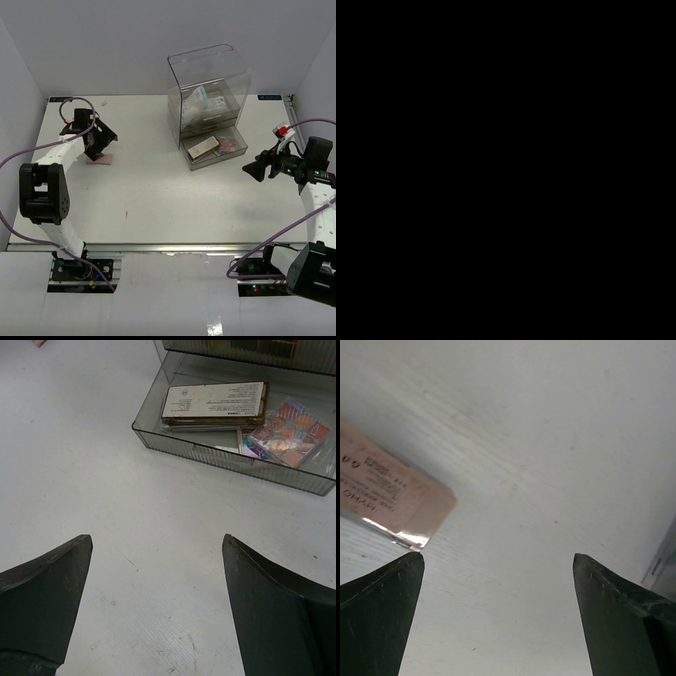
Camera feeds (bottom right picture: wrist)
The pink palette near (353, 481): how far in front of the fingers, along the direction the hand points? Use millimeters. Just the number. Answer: 41
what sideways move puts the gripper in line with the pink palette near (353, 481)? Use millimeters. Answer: left: 80
